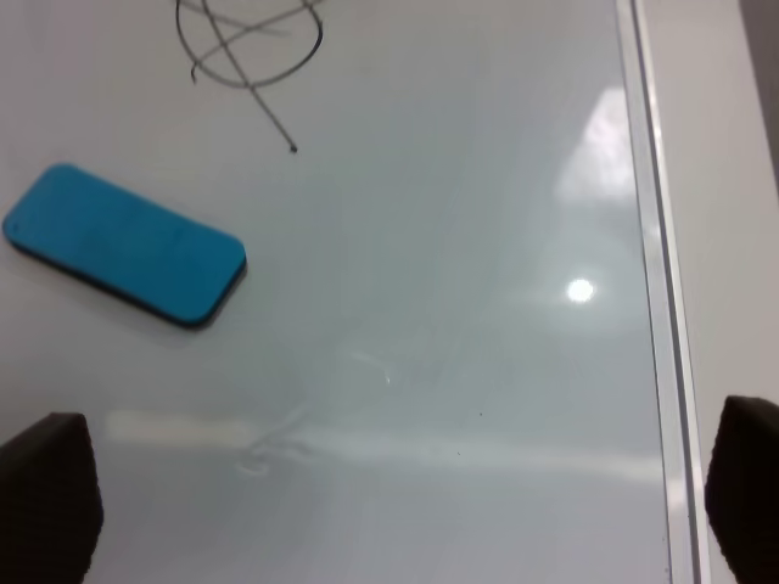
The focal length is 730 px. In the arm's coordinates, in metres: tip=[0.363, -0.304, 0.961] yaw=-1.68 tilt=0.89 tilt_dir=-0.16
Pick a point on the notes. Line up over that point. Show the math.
Notes: at (245, 50)
Going straight down, the gripper lands: below the image
Offset right in the image ≈ -0.075 m
Offset up in the image ≈ 0.305 m
Image right, in the arm's axes = (cos(yaw), sin(yaw)) = (cos(-1.68), sin(-1.68)) = (-0.109, -0.994)
Image up, in the arm's axes = (-sin(yaw), cos(yaw)) = (0.994, -0.109)
Move = offset right × image right + offset up × image up = -0.075 × (-0.109, -0.994) + 0.305 × (0.994, -0.109) = (0.311, 0.041) m
New position = tip + move = (0.363, -0.304) + (0.311, 0.041) = (0.674, -0.263) m
Length of the move = √(0.311² + 0.041²) = 0.314 m
Lined up to begin with (within 0.02 m)? 0.314 ≥ 0.02, so no
